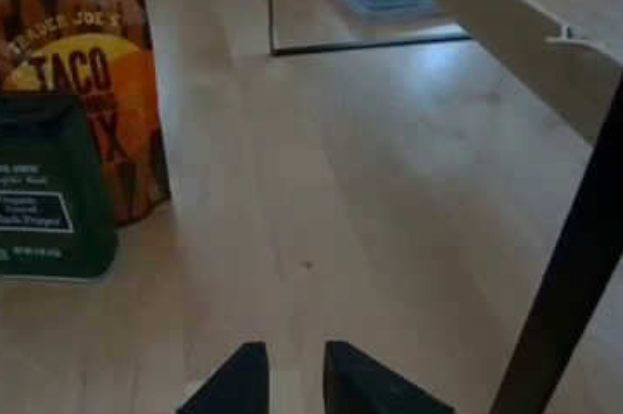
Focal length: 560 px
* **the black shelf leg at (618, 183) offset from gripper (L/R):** Right by 4cm
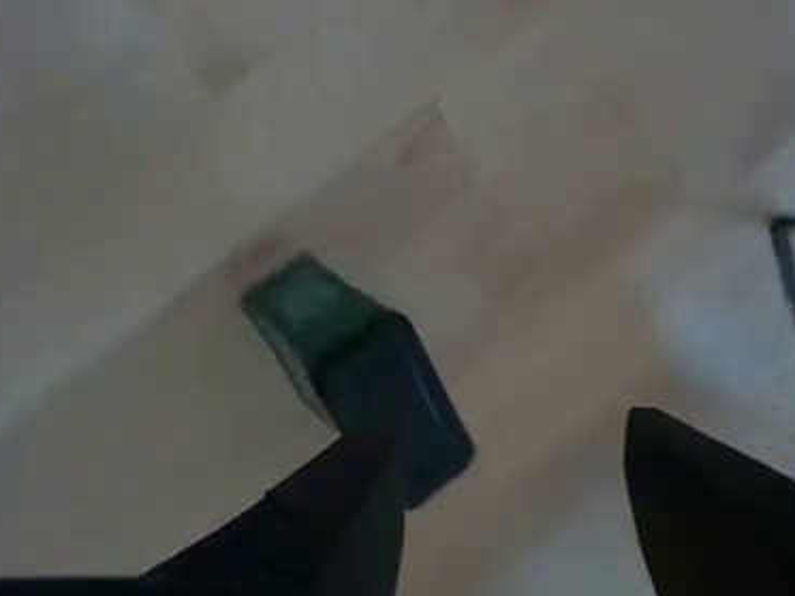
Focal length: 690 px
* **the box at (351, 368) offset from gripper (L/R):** Left by 4cm
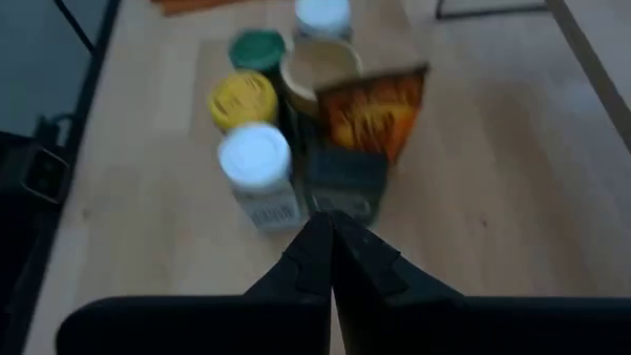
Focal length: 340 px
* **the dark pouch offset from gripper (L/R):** Right by 4cm
